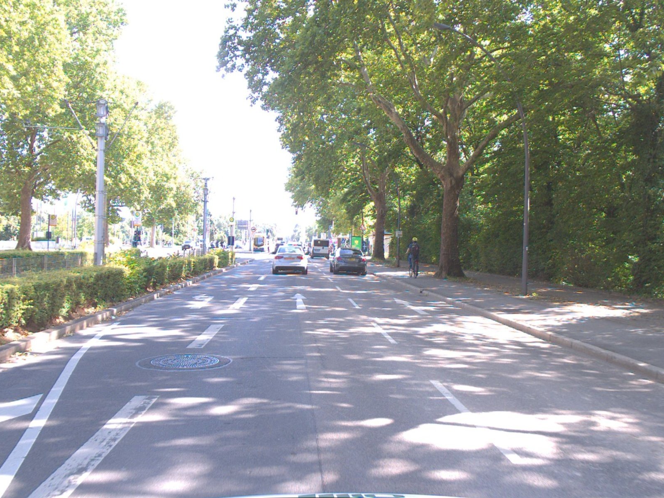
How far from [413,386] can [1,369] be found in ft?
16.5

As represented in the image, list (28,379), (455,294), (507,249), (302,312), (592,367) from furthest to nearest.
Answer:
(507,249), (455,294), (302,312), (592,367), (28,379)

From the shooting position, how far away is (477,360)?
9.31m

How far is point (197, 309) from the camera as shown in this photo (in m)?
15.1

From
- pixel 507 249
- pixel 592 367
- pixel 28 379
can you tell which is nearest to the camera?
pixel 28 379

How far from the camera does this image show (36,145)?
60.0 meters

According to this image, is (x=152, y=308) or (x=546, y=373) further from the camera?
(x=152, y=308)

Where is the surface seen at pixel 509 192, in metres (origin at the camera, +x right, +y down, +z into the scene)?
(7.82, -2.36, 29.66)

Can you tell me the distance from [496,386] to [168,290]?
14664 millimetres

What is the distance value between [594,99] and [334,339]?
43.2ft

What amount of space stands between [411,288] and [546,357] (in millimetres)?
15487

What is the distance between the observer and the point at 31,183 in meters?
55.7

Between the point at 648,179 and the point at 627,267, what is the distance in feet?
13.2

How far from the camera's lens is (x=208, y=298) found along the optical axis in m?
18.2

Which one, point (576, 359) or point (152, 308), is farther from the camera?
point (152, 308)

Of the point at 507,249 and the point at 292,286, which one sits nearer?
the point at 292,286

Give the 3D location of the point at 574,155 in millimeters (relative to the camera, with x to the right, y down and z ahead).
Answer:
(9224, -3410, 25676)

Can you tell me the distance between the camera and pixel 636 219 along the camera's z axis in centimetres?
2130

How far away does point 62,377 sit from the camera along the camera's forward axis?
749 cm

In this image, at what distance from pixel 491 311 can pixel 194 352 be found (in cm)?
903

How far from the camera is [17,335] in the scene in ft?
33.3

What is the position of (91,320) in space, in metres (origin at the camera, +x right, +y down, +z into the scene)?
(-4.57, 1.29, 12.63)

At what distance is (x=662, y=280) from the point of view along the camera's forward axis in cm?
2101
